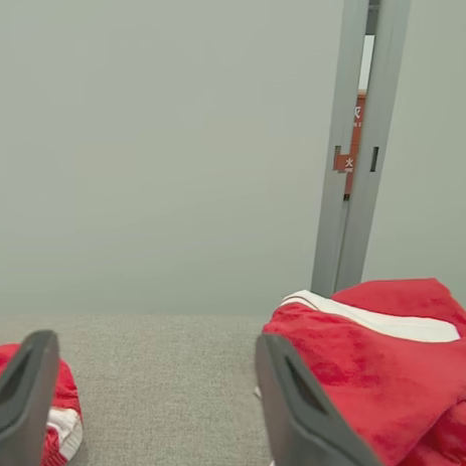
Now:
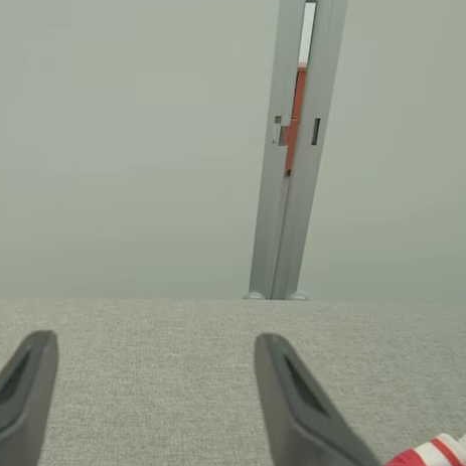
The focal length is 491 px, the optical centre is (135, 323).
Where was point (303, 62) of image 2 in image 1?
[363, 90]
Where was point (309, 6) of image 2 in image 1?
[368, 38]
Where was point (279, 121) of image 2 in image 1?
[339, 150]
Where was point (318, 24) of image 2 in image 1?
[377, 53]
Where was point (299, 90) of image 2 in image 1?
[358, 118]
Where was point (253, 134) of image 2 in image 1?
[312, 158]
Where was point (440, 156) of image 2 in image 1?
out of view
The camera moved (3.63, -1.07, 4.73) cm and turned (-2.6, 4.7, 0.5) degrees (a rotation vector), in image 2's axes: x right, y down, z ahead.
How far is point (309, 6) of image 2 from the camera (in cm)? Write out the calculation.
In image 1: (368, 38)
Lens distortion: too large to triangulate
Estimated depth ≈ 59.9 cm
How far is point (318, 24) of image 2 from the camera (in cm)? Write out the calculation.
In image 1: (377, 53)
Lens distortion: too large to triangulate
Estimated depth ≈ 60.3 cm
